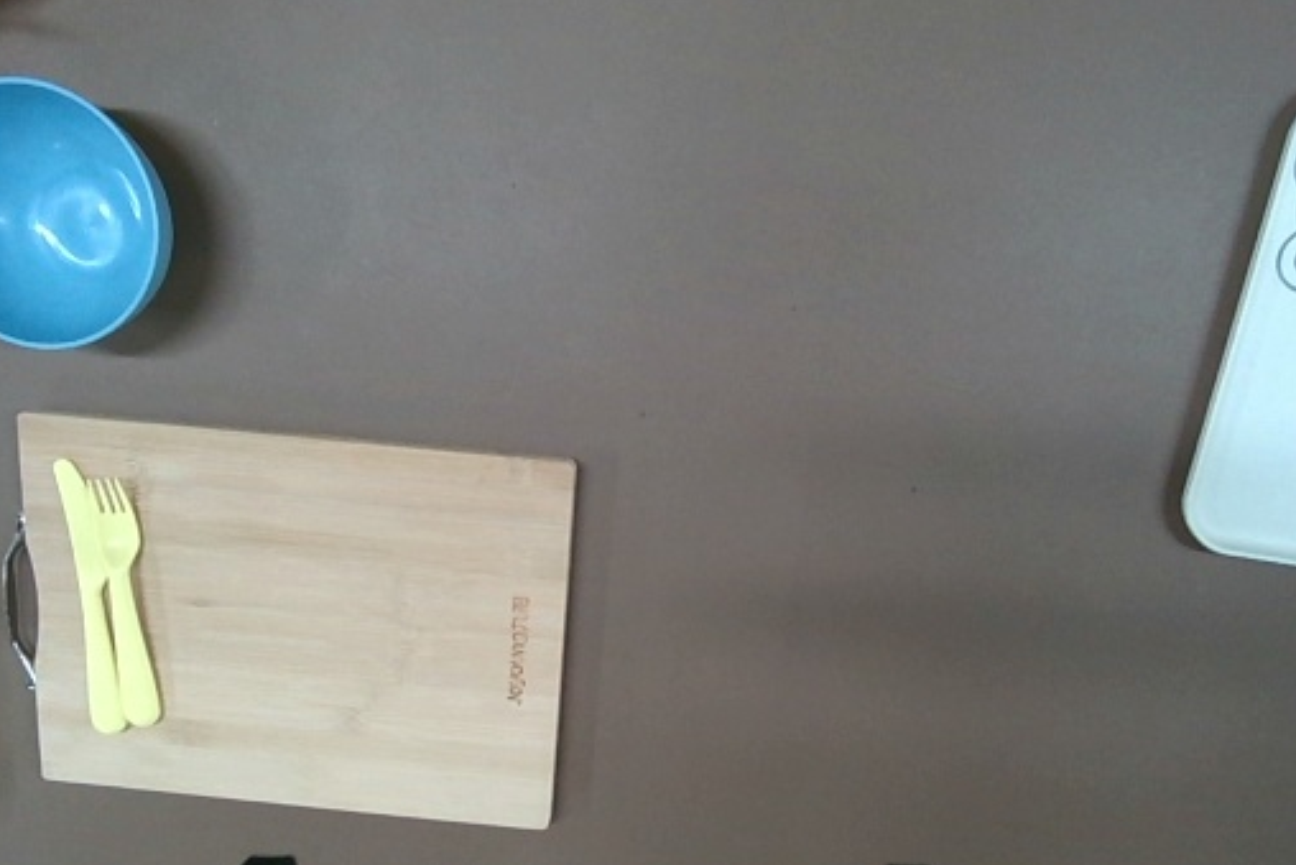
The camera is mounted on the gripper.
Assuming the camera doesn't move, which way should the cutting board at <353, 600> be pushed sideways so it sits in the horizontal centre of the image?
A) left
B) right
B)

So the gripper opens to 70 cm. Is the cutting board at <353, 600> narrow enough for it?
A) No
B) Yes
B)

